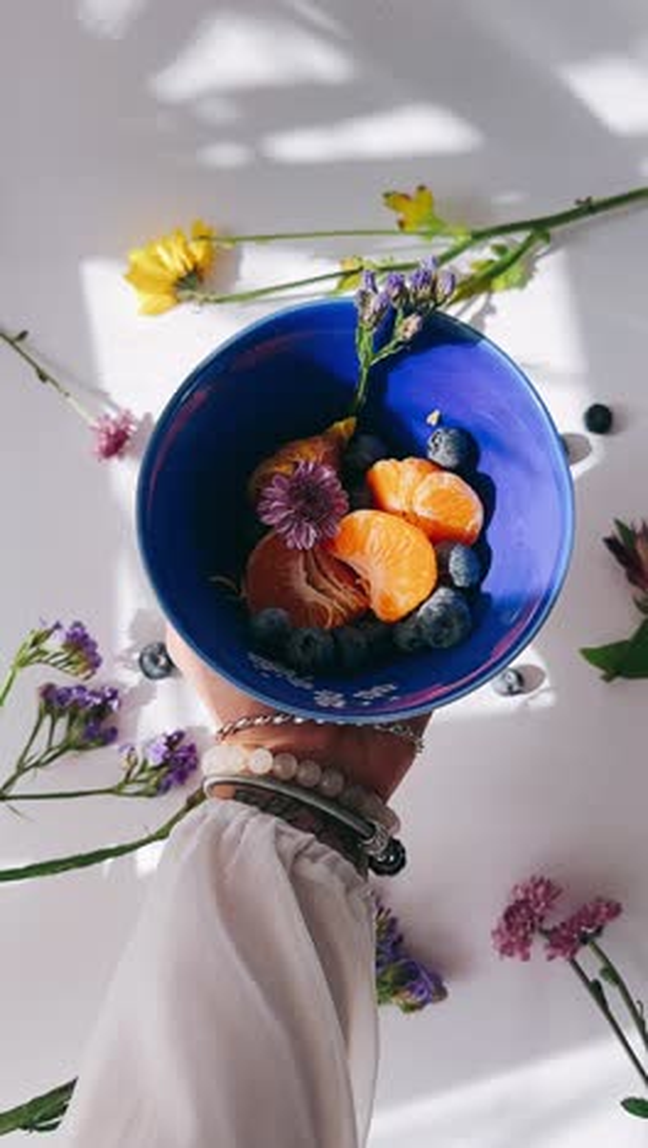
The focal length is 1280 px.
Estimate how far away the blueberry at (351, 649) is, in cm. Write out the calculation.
Edges: (350, 625), (350, 673)
Physical span ≈ 2.4 cm
Apparent span = 673 - 625 = 48 px
Depth = focal length * physical span / apparent span = 1280 * 2.4 / 48 = 64.0 cm
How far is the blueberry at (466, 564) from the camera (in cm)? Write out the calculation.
Edges: (463, 545), (463, 591)
Physical span ≈ 2.3 cm
Apparent span = 591 - 545 = 46 px
Depth = focal length * physical span / apparent span = 1280 * 2.3 / 46 = 64.0 cm
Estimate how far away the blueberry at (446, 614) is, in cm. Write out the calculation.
Edges: (465, 597), (423, 644)
Physical span ≈ 3.0 cm
Apparent span = sqrt((465 - 423)^2 + (644 - 597)^2) = 63 px
Depth = focal length * physical span / apparent span = 1280 * 3.0 / 63 = 61.0 cm
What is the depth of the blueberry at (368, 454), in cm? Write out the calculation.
Edges: (344, 454), (387, 454)
Physical span ≈ 2.2 cm
Apparent span = 387 - 344 = 43 px
Depth = focal length * physical span / apparent span = 1280 * 2.2 / 43 = 65.5 cm
